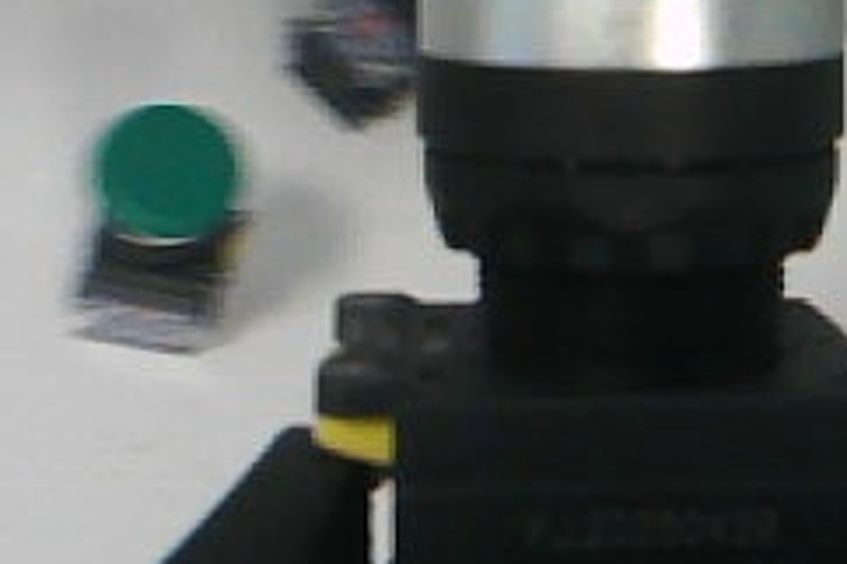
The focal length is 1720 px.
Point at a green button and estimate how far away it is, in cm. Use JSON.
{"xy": [166, 162], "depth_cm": 43.3}
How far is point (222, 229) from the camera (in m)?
0.44
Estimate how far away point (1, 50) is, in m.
0.52
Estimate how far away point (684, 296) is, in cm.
11.1
